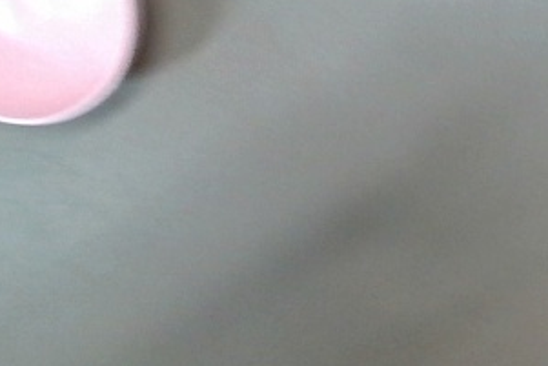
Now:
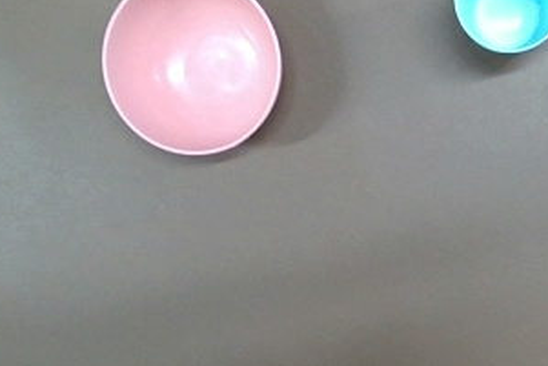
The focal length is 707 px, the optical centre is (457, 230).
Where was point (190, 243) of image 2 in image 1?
[132, 218]
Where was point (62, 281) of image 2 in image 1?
[17, 313]
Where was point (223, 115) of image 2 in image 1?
[88, 48]
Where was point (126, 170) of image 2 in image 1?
[17, 161]
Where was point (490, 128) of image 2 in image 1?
out of view
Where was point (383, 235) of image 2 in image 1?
[352, 124]
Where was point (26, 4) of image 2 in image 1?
out of view
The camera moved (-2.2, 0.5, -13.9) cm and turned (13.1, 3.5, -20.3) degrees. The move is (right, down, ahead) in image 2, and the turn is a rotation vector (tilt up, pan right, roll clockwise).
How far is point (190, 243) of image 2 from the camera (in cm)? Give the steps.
Match in image 1: (132, 218)
Lens distortion: small
Corrected for the turn = (132, 218) rotated by (-13.1, -3.5, 20.3) degrees = (74, 255)
Shift in x = 74 - 190 = -116 px
Pixels from centre = 74 - 457 = -383 px
Depth = (focal length · move right - pixels from centre · move ahead) / shift = (707 · (-2.2) - (-383) · (-13.9)) / (-116) = (-1555.4 - 5323.7) / (-116) = -6879.1 / (-116) = 59.3 cm
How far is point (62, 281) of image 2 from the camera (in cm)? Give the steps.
Match in image 1: (17, 313)
Lens distortion: small
Corrected for the turn = (17, 313) rotated by (-13.1, -3.5, 20.3) degrees = (-90, 306)
Shift in x = -90 - 62 = -152 px
Pixels from centre = -90 - 457 = -547 px
Depth = (focal length · move right - pixels from centre · move ahead) / shift = (707 · (-2.2) - (-547) · (-13.9)) / (-152) = (-1555.4 - 7603.3) / (-152) = -9158.7 / (-152) = 60.3 cm
